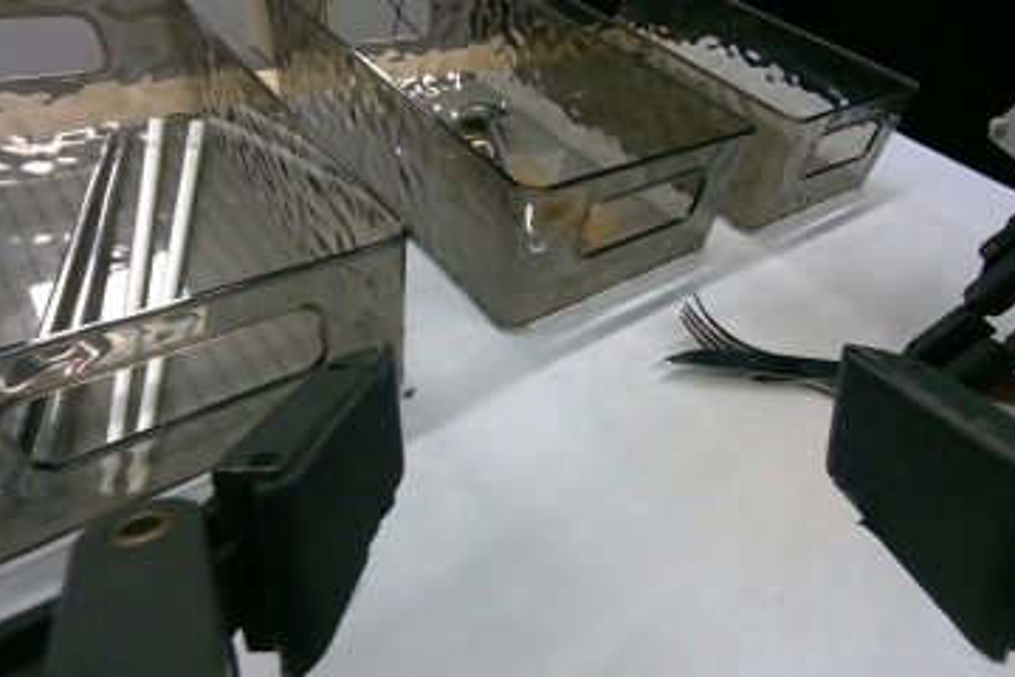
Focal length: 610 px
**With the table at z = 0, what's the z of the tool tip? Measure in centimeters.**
The tips are 11.7 centimeters up.

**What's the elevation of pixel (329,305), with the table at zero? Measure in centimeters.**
It's 6.0 centimeters up.

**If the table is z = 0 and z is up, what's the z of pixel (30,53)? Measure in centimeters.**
It's 3.8 centimeters up.

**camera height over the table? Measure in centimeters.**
It's 19.9 centimeters up.

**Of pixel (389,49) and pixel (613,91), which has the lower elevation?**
It's pixel (389,49).

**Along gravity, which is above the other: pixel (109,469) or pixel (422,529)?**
Pixel (109,469) is higher.

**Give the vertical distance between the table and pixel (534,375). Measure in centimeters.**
Its height is 0.0 centimeters.

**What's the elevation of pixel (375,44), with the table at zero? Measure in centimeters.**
Its height is 3.0 centimeters.

